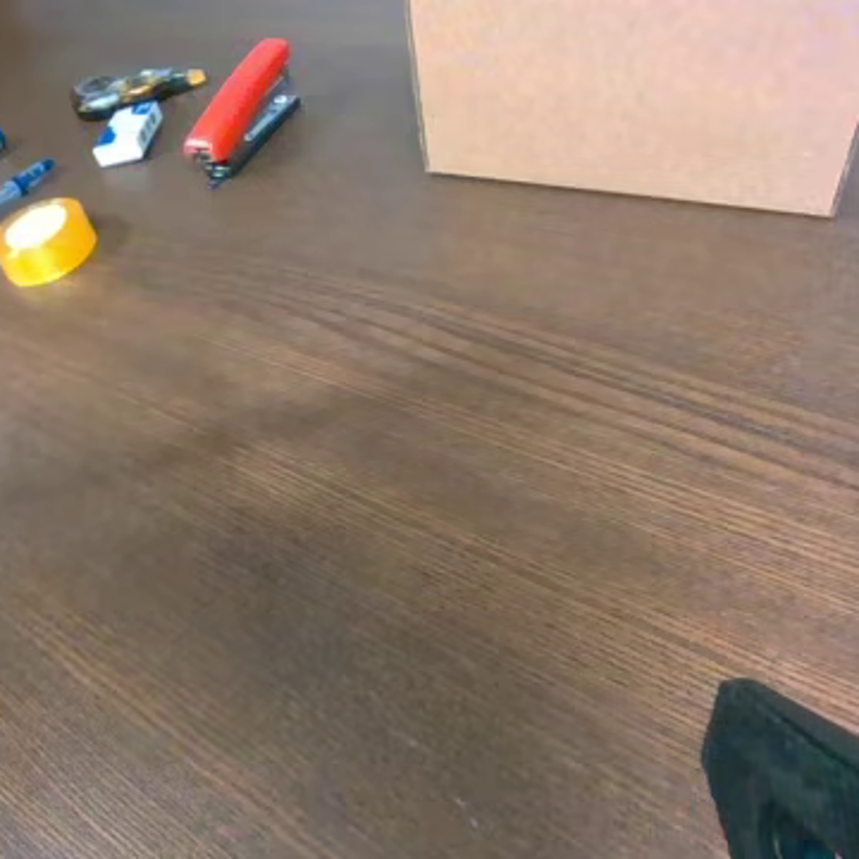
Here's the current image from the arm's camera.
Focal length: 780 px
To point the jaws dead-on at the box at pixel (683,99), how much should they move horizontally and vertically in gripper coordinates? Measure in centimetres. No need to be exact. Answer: right 14 centimetres, up 6 centimetres
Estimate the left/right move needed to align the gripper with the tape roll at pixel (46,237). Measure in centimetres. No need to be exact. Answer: left 16 centimetres
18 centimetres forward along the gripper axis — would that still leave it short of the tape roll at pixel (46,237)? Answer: yep
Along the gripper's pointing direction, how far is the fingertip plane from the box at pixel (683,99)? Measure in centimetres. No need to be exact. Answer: 28 centimetres
